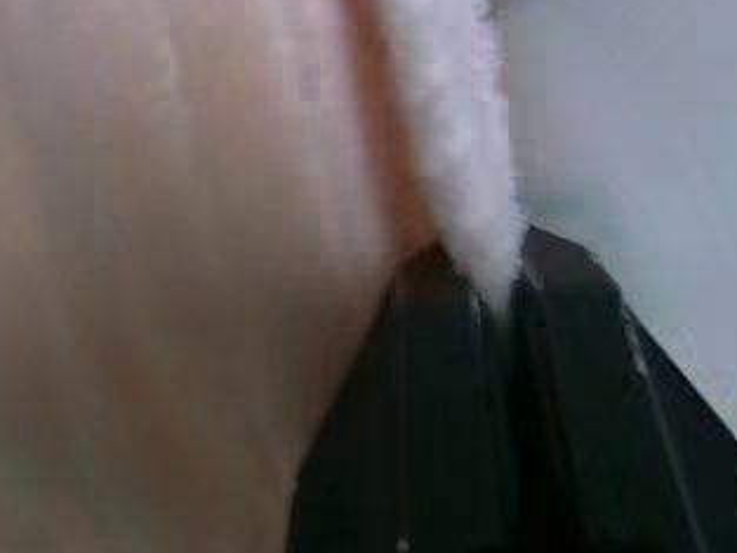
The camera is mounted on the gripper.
Prompt: How far from the surface at (493, 297) is the surface at (665, 445) in centimeters? Roughly is fine.
Response: 2 centimeters

Prompt: How far from the surface at (417, 420) is the surface at (453, 128) in centimeters? Roughly is fine.
Response: 3 centimeters

Prompt: Tell me if the surface at (665, 445) is nearer to the camera than 3.2 centimeters. (yes/no)
Response: no

Prompt: Camera-to-surface at (686, 443) range in centimeters? Roughly is fine.
Response: 6 centimeters

Prompt: How much distance separates the camera from the surface at (453, 128) in centimeters? Roughly is fine.
Response: 8 centimeters

